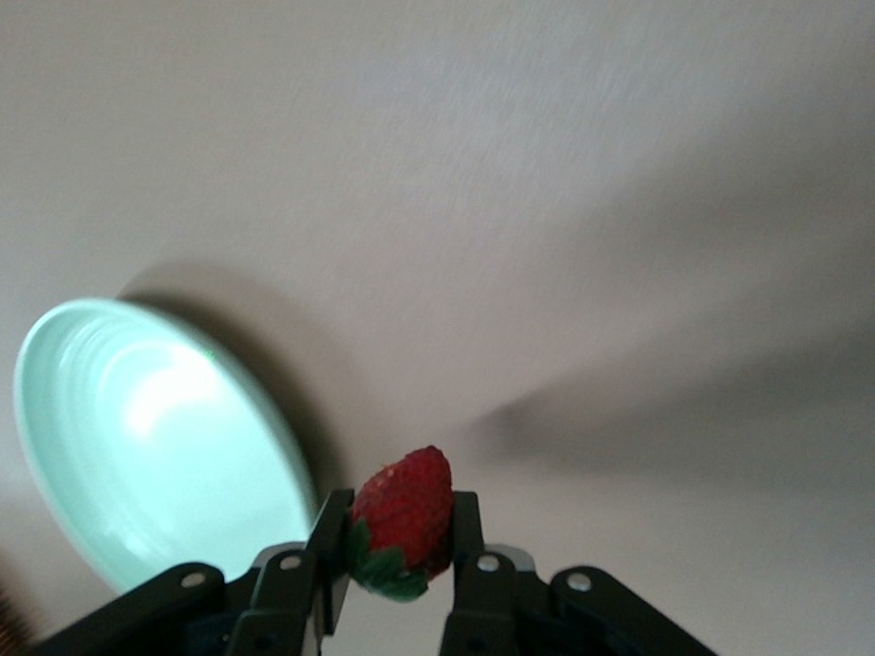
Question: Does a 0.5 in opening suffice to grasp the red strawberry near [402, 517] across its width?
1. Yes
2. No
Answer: 2. No

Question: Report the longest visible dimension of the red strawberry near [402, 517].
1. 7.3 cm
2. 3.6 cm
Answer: 2. 3.6 cm

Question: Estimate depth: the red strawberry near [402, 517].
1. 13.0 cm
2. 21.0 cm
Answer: 1. 13.0 cm

